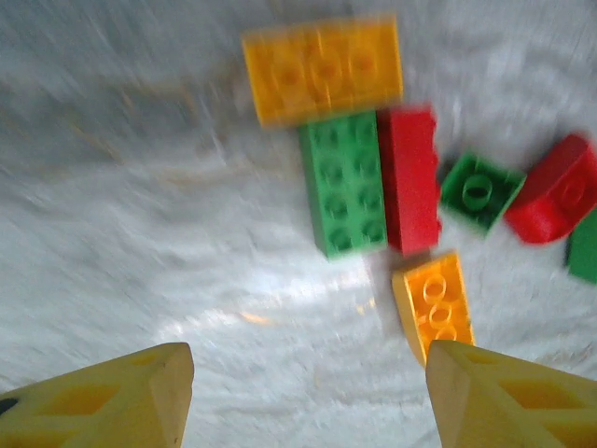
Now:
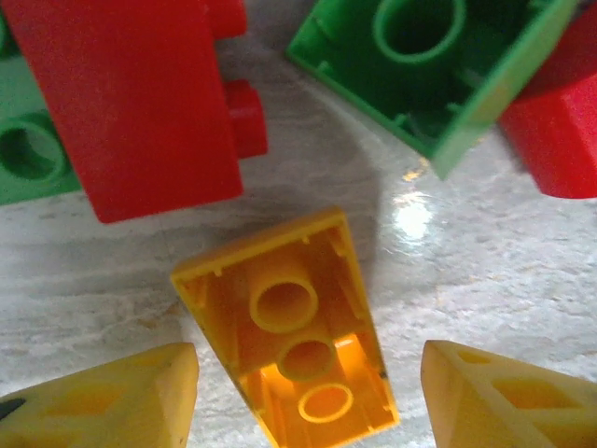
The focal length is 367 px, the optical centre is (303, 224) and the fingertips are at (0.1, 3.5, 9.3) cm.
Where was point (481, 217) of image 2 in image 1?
[499, 255]
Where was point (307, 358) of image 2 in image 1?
[440, 315]
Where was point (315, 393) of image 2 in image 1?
[441, 332]
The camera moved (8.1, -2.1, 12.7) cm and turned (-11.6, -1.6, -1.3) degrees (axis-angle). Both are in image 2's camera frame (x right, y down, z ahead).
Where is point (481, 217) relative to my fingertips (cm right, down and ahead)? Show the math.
Same point in image 1: (499, 255)
Lens distortion: small
Corrected for the turn = (499, 255) rotated by (11.6, 1.6, 1.3) degrees = (513, 185)
Shift in x = 513 - 481 = 32 px
Pixels from centre = 513 - 303 = 210 px
Depth = (focal length * move right - pixels from centre * move ahead) / shift = (367 * 8.1 - 210 * 12.7) / 32 = (2972.7 - 2667) / 32 = 305.7 / 32 = 9.6 cm
Right of the camera = (x - centre x) * depth / focal length = (481 - 303) * 9.6 / 367 = 4.7 cm
Down from the camera = (y - centre y) * depth / focal length = (217 - 224) * 9.6 / 367 = -0.2 cm
From the fingertips = (right, down, depth) - fingertips = (4.7, -0.2, 9.6) - (0.1, 3.5, 9.3) = (4.6, -3.7, 0.3) cm
Between the fingers? no
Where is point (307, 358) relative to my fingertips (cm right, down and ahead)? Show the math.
Same point in image 1: (440, 315)
Lens distortion: small
Corrected for the turn = (440, 315) rotated by (11.6, 1.6, 1.3) degrees = (446, 243)
Shift in x = 446 - 307 = 139 px
Pixels from centre = 446 - 303 = 143 px
Depth = (focal length * move right - pixels from centre * move ahead) / shift = (367 * 8.1 - 143 * 12.7) / 139 = (2972.7 - 1816.1) / 139 = 1156.6 / 139 = 8.3 cm
Right of the camera = (x - centre x) * depth / focal length = (307 - 303) * 8.3 / 367 = 0.1 cm
Down from the camera = (y - centre y) * depth / focal length = (358 - 224) * 8.3 / 367 = 3.0 cm
From the fingertips = (right, down, depth) - fingertips = (0.1, 3.0, 8.3) - (0.1, 3.5, 9.3) = (0.0, -0.5, -1.0) cm
Between the fingers? yes
